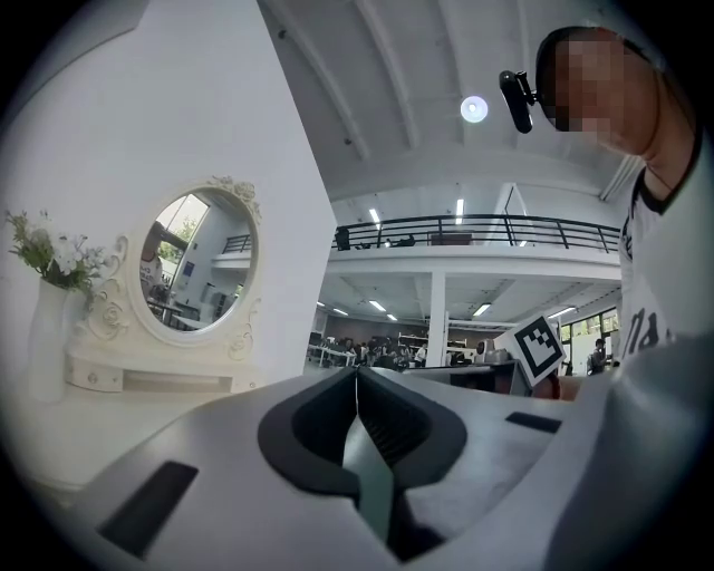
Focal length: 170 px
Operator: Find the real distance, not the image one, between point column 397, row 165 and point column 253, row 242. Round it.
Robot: 15 feet
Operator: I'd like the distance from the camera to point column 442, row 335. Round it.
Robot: 7 feet
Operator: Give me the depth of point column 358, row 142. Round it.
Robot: 11 feet
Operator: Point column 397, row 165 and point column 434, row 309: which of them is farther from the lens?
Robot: point column 397, row 165
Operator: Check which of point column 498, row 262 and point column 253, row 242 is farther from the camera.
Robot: point column 498, row 262
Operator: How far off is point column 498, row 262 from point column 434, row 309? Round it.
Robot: 4 feet
